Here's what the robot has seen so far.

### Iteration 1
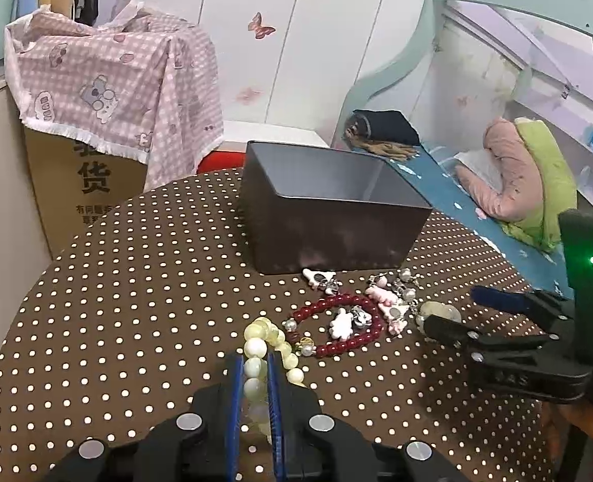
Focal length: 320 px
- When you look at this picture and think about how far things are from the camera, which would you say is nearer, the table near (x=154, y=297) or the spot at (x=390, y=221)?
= table near (x=154, y=297)
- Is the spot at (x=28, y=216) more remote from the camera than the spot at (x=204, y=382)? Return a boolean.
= True

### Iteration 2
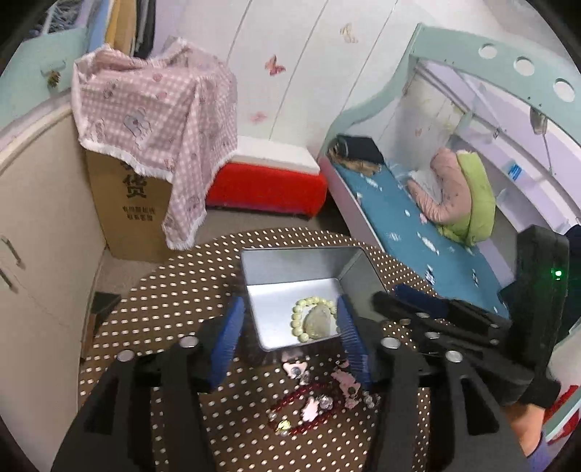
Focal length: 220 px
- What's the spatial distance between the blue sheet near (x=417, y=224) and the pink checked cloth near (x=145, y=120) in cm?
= 137.7
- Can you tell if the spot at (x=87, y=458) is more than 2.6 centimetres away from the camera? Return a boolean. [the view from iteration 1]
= True
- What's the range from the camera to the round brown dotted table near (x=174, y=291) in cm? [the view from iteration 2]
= 21.7
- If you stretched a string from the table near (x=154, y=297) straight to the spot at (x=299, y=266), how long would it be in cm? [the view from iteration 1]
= 11.0
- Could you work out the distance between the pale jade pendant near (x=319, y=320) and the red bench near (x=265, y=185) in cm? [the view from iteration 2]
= 110.0
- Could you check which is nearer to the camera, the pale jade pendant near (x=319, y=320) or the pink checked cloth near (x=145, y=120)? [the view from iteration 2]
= pale jade pendant
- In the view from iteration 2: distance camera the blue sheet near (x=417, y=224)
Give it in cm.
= 117.3
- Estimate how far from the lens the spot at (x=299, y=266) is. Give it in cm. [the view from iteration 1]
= 24.6
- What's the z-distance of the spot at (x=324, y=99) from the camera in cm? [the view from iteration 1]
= 153.9
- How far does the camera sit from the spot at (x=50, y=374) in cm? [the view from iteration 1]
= 12.8
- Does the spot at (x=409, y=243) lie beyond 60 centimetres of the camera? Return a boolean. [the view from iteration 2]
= True
